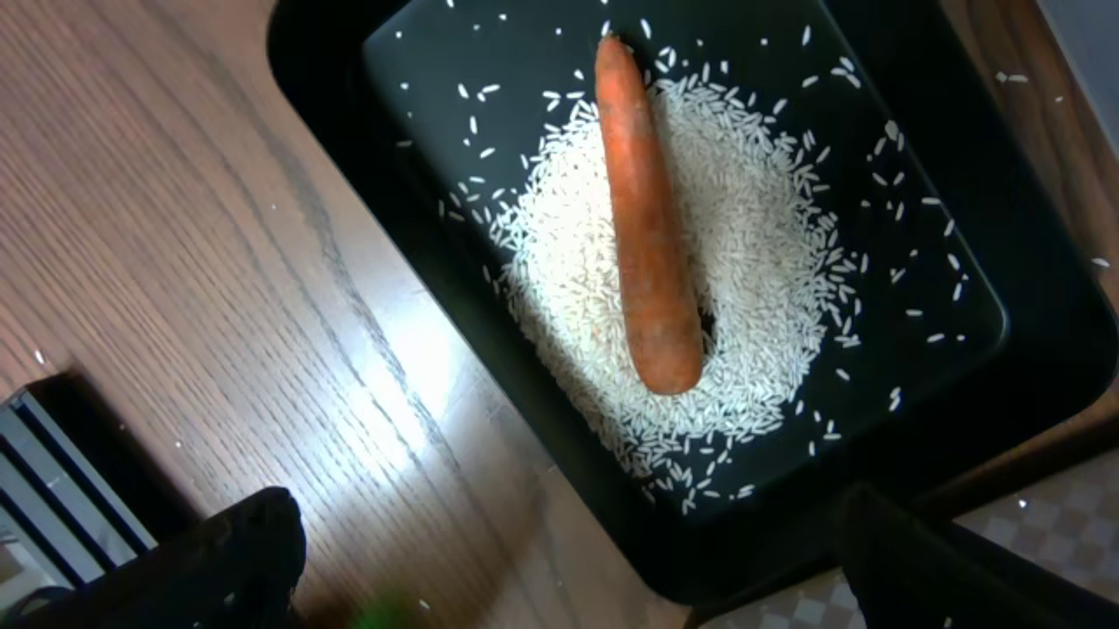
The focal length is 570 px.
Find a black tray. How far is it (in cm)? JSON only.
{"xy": [1016, 378], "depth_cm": 21.8}
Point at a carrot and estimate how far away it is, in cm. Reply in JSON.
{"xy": [658, 296], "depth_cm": 20.6}
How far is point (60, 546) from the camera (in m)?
0.263
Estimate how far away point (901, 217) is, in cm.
21.9
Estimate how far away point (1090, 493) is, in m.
0.232
